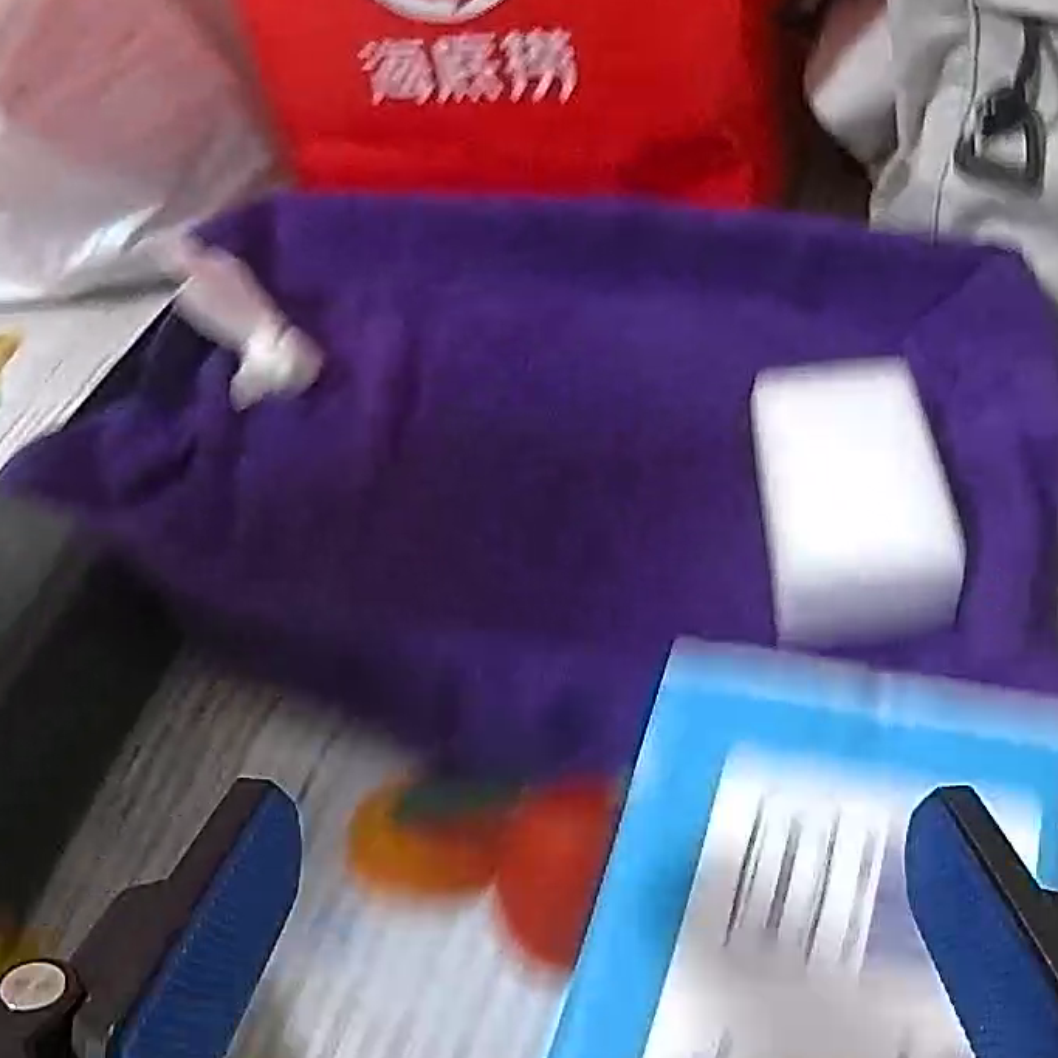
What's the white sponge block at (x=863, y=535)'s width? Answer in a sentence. I'd put it at 52 mm.
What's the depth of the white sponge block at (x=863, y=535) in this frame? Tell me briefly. Close to 245 mm.
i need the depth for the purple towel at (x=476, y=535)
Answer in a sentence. It's about 301 mm away.
